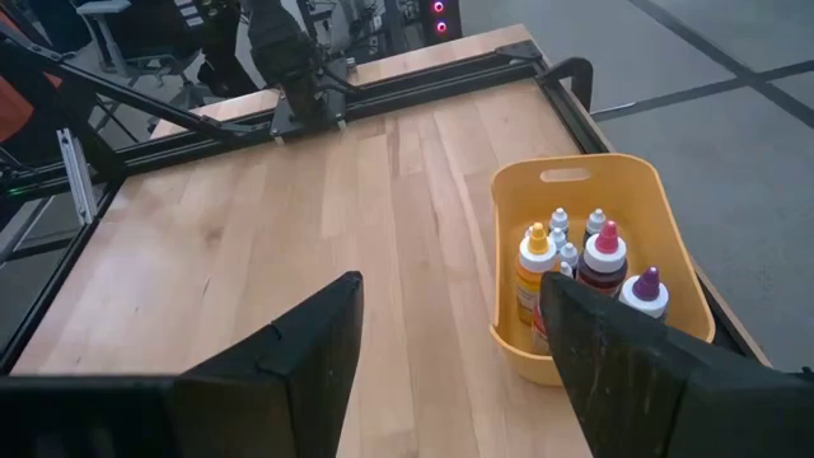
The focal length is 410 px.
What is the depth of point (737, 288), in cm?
125.3
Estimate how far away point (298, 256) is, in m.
0.50
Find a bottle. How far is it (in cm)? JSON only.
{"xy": [603, 260], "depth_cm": 30.3}
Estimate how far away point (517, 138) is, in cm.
56.4
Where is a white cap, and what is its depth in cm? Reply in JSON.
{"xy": [594, 216], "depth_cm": 39.4}
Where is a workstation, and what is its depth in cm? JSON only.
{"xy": [258, 202], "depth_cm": 59.2}
